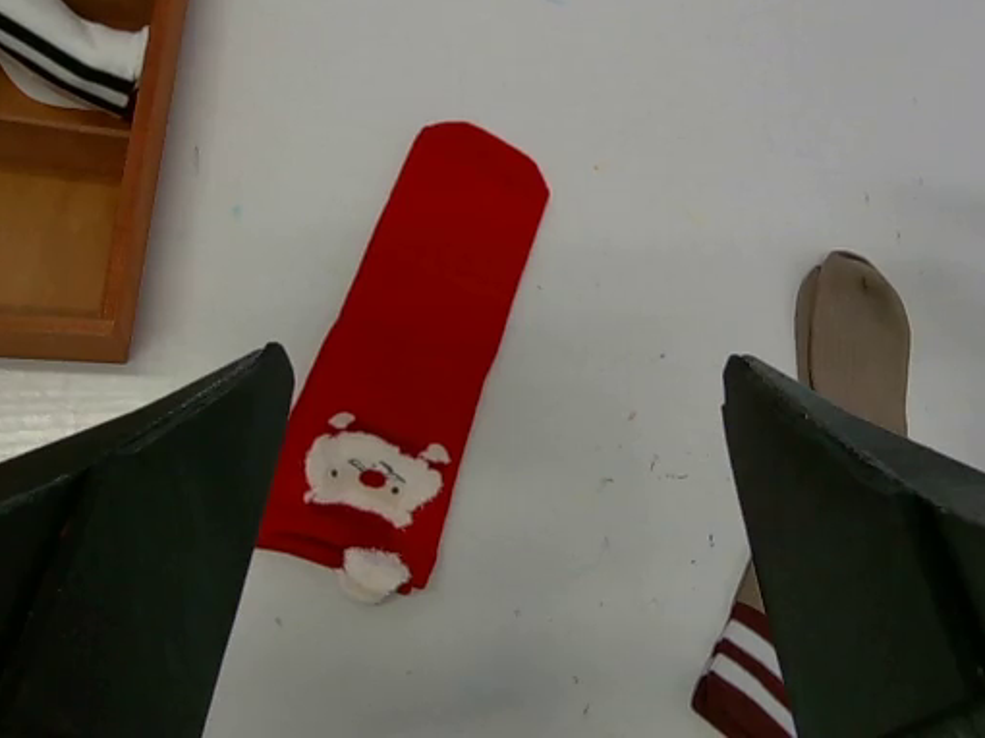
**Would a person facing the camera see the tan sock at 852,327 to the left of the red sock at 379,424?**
Yes

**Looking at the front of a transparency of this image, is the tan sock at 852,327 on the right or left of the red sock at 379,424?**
Right

